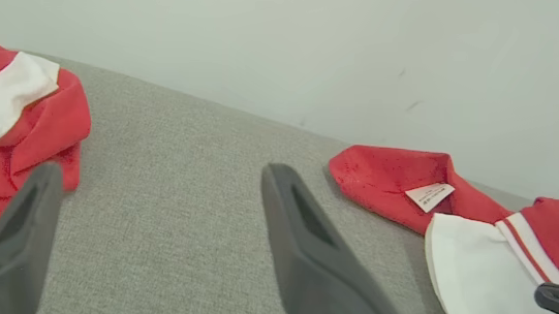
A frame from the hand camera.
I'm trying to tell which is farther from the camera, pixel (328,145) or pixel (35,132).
pixel (328,145)
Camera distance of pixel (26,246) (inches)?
3.0
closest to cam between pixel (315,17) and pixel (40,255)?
pixel (40,255)
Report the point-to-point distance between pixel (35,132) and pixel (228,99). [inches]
16.3
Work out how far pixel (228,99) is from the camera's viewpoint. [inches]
25.9
